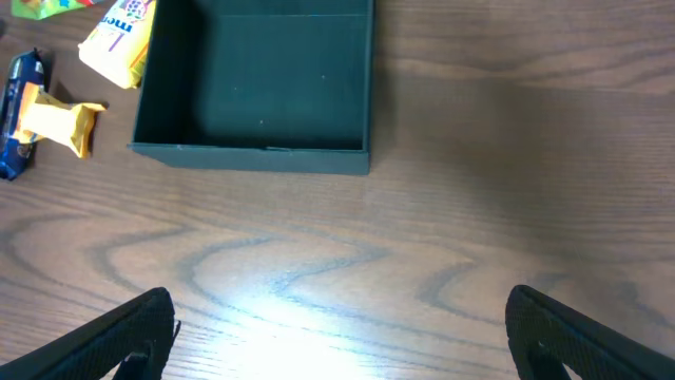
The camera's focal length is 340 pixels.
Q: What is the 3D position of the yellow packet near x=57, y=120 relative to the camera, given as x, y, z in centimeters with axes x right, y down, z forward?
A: -28.3, -6.9, 34.6
